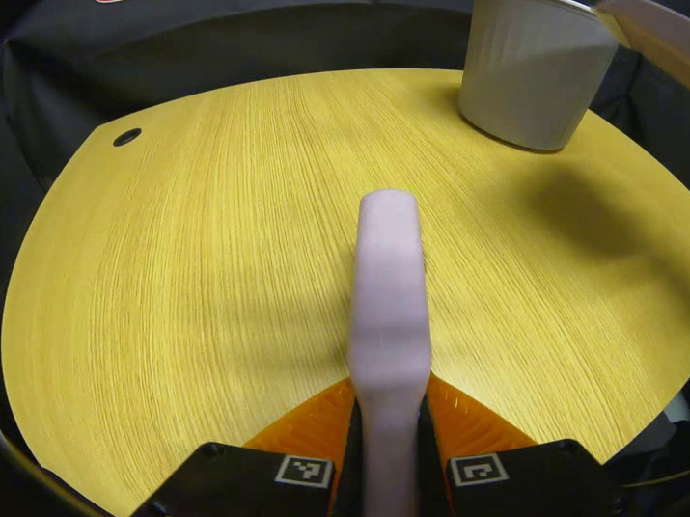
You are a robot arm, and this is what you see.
Q1. In this image, which is closer: the spot at (406,408) or the spot at (508,76)?
A1. The spot at (406,408) is nearer.

Q2. In this image, which is closer: the spot at (548,409) or the spot at (281,260)?
A2. The spot at (548,409) is nearer.

Q3. In this image, which is closer: the spot at (315,404) or the spot at (451,433)?
A3. The spot at (451,433) is nearer.

Q4. How far from the camera would you say the spot at (254,108) is? Give it in cm. Round it.
A4. Roughly 39 centimeters.

Q5. How far is the spot at (254,108) away from the spot at (451,433)? Give it in cm. Round it.
A5. About 47 centimeters.

